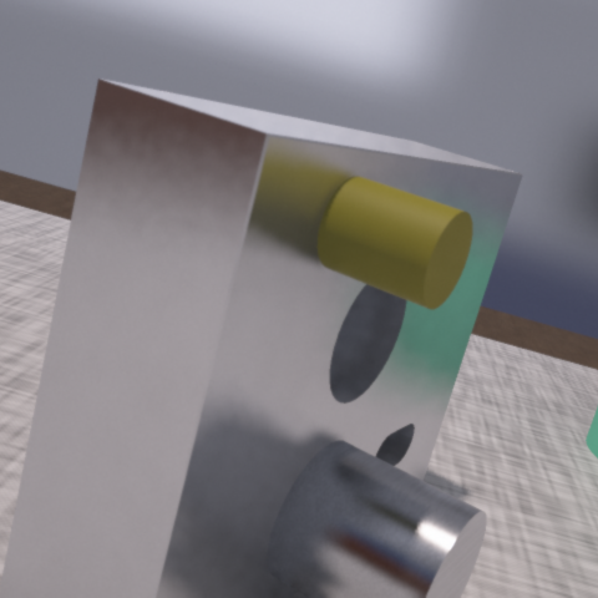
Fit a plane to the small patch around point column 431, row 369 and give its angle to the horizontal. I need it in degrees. Around 90 degrees.
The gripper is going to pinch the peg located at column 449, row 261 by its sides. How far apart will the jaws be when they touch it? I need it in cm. Around 2 cm.
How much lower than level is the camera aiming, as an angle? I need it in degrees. Around 15 degrees.
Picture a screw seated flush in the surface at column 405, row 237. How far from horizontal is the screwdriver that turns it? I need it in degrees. Around 18 degrees.
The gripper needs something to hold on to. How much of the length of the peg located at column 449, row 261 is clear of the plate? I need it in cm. Around 3 cm.
